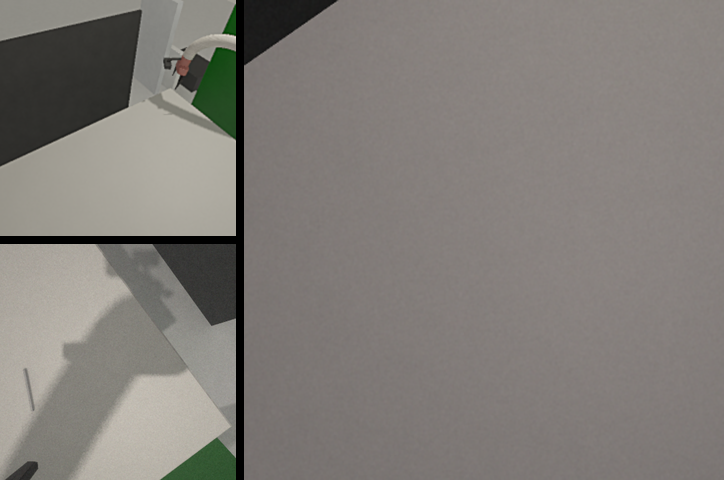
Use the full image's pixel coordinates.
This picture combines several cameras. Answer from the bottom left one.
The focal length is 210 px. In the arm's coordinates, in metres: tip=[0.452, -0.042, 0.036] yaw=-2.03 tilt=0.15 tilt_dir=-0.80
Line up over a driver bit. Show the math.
Driver bit: pixel (28, 390)
Where the gripper would land: (139, 403)
Error right in the image: about -0.118 m
Error up in the image: about 0.014 m
Image right, in the arm's axes = (cos(yaw), sin(yaw)) = (cos(-2.03), sin(-2.03)) = (-0.443, -0.896)
Image up, in the arm's axes = (-sin(yaw), cos(yaw)) = (0.896, -0.443)
Move = error right * image right + error up * image up = -0.118 * (-0.443, -0.896) + 0.014 * (0.896, -0.443) = (0.065, 0.100) m
New position = tip + move = (0.452, -0.042) + (0.065, 0.100) = (0.517, 0.058) m
Length of the move = sqrt(0.065^2 + 0.100^2) = 0.119 m
Lined up to begin with (within 0.02 m)? 0.119 >= 0.02, so no
